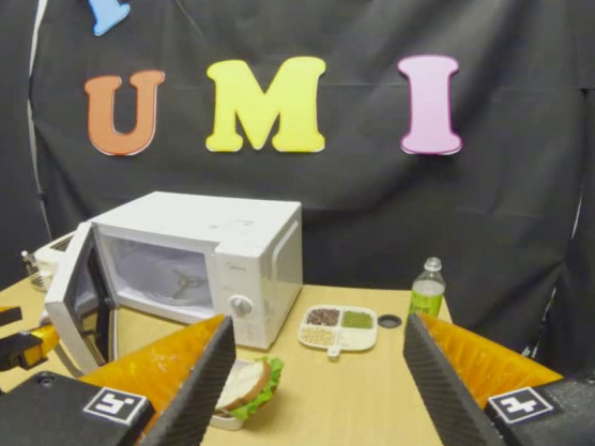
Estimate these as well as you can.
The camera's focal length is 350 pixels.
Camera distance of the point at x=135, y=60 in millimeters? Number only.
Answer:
929
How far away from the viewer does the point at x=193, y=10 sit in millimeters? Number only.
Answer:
836
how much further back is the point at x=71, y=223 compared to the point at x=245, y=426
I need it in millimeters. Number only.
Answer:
728
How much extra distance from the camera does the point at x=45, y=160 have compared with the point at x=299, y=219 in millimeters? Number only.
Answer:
298
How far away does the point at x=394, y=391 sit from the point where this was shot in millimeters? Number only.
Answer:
525
